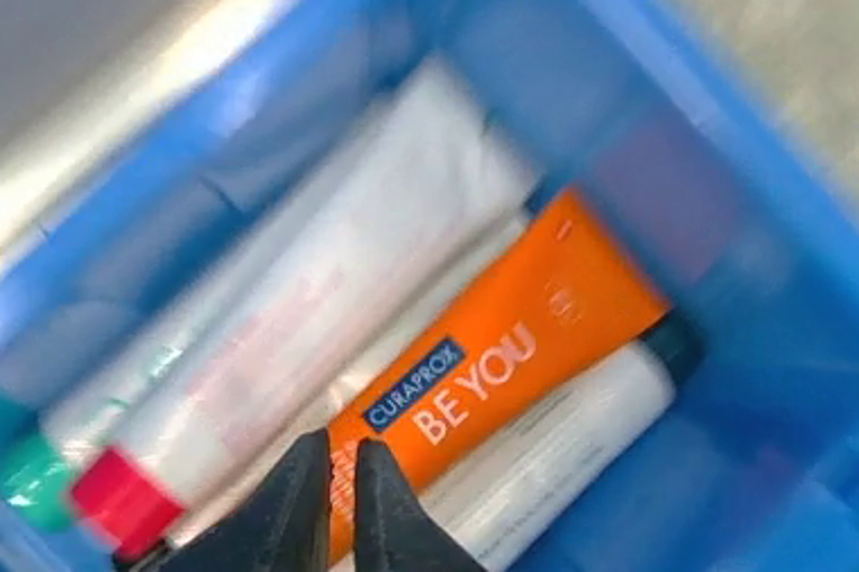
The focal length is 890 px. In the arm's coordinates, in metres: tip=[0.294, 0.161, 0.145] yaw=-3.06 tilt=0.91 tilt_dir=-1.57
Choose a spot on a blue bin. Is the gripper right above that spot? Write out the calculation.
Blue bin: at (744, 236)
Spot straight below the gripper: (327, 424)
Offset right in the image ≈ 0.091 m
Offset up in the image ≈ 0.045 m
Image right, in the arm's axes = (cos(yaw), sin(yaw)) = (cos(-3.06), sin(-3.06)) = (-0.997, -0.082)
Image up, in the arm's axes = (-sin(yaw), cos(yaw)) = (0.082, -0.997)
Move = offset right × image right + offset up × image up = 0.091 × (-0.997, -0.082) + 0.045 × (0.082, -0.997) = (-0.087, -0.052) m
Goal = tip + move = (0.294, 0.161) + (-0.087, -0.052) = (0.207, 0.109) m
Distance to move = √((-0.087)² + (-0.052)²) = 0.101 m
Lined up (within 0.02 m)? 0.101 ≥ 0.02, so no
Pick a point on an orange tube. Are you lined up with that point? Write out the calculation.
Orange tube: at (496, 380)
Spot straight below the gripper: (327, 424)
Offset right in the image ≈ 0.046 m
Offset up in the image ≈ 0.012 m
Image right, in the arm's axes = (cos(yaw), sin(yaw)) = (cos(-3.06), sin(-3.06)) = (-0.997, -0.082)
Image up, in the arm's axes = (-sin(yaw), cos(yaw)) = (0.082, -0.997)
Move = offset right × image right + offset up × image up = 0.046 × (-0.997, -0.082) + 0.012 × (0.082, -0.997) = (-0.045, -0.016) m
Goal = tip + move = (0.294, 0.161) + (-0.045, -0.016) = (0.249, 0.145) m
Distance to move = √((-0.045)² + (-0.016)²) = 0.048 m
Lined up (within 0.02 m)? 0.048 ≥ 0.02, so no
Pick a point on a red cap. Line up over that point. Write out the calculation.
Red cap: at (125, 503)
Spot straight below the gripper: (327, 424)
Offset right in the image ≈ -0.051 m
Offset up in the image ≈ -0.019 m
Image right, in the arm's axes = (cos(yaw), sin(yaw)) = (cos(-3.06), sin(-3.06)) = (-0.997, -0.082)
Image up, in the arm's axes = (-sin(yaw), cos(yaw)) = (0.082, -0.997)
Move = offset right × image right + offset up × image up = -0.051 × (-0.997, -0.082) + (-0.019) × (0.082, -0.997) = (0.049, 0.023) m
Goal = tip + move = (0.294, 0.161) + (0.049, 0.023) = (0.343, 0.184) m
Distance to move = √(0.049² + 0.023²) = 0.054 m
Lined up before the move (within 0.02 m)? 0.054 ≥ 0.02, so no
